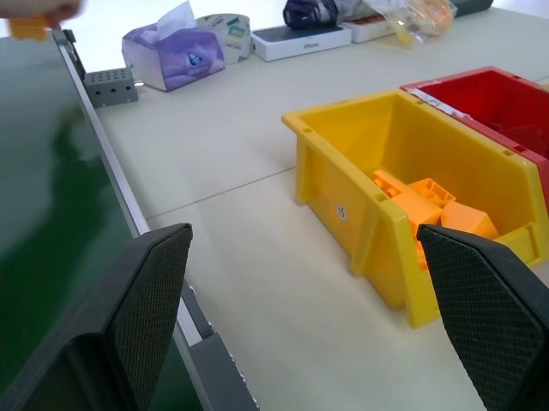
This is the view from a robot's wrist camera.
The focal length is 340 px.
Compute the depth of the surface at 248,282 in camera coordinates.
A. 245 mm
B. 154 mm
A. 245 mm
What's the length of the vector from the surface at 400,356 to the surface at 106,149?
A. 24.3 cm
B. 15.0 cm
A. 24.3 cm
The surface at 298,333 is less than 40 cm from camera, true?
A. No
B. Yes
B. Yes
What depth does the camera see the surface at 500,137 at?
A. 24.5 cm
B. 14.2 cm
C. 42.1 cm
A. 24.5 cm
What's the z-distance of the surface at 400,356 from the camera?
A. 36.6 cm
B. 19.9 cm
B. 19.9 cm
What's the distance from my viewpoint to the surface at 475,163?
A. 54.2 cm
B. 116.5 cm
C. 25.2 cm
C. 25.2 cm
